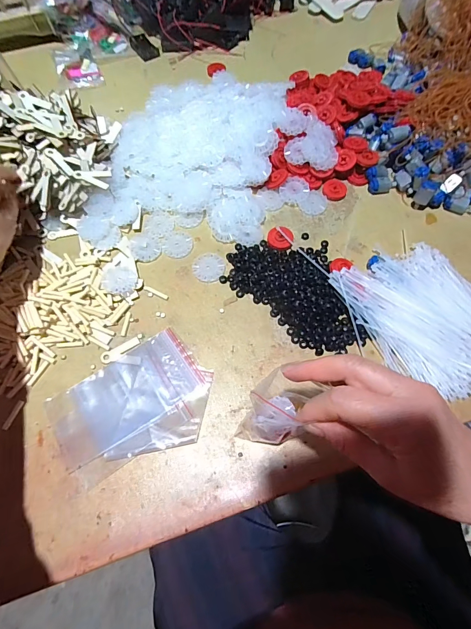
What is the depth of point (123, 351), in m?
0.363
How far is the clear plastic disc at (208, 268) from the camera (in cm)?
40.9
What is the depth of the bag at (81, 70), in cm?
56.2
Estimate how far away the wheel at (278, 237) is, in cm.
41.8
